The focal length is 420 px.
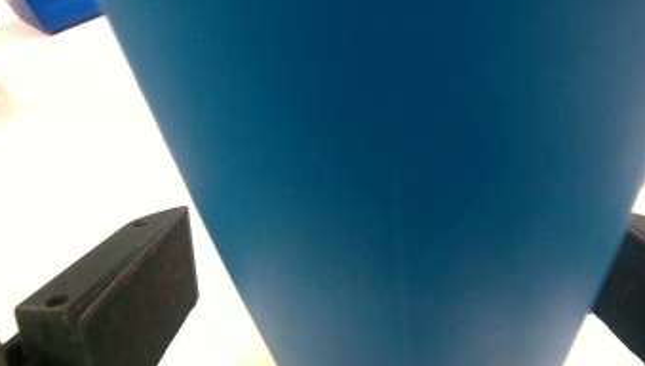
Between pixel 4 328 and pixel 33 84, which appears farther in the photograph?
pixel 33 84

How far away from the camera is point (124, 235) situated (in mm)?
78

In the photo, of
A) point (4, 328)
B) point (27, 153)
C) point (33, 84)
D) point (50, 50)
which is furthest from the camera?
point (50, 50)

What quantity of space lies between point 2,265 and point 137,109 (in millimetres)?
113

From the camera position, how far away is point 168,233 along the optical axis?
3.18 inches

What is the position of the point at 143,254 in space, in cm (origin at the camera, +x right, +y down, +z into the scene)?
(-3.1, 1.2, 7.3)

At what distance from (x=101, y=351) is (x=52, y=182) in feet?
0.606

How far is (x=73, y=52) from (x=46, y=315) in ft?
1.160

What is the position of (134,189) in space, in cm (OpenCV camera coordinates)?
(-8.7, 0.3, 19.8)

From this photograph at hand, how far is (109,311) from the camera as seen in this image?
0.207 feet

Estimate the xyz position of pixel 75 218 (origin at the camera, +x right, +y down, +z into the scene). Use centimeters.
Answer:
(-11.0, 1.6, 19.0)

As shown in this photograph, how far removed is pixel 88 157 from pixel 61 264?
0.238 ft

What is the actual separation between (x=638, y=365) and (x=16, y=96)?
371 millimetres

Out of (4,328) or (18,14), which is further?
(18,14)

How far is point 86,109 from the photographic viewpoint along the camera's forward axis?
26.6 cm

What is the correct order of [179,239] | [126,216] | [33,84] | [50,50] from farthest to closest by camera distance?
1. [50,50]
2. [33,84]
3. [126,216]
4. [179,239]

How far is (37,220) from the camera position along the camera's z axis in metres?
0.194

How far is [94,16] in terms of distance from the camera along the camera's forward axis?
397mm

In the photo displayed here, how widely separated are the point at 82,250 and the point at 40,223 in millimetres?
32

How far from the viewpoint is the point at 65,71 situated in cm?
31.7

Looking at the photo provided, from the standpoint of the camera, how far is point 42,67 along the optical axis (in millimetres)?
332

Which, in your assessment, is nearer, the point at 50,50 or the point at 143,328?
the point at 143,328

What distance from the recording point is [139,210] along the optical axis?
0.614 feet
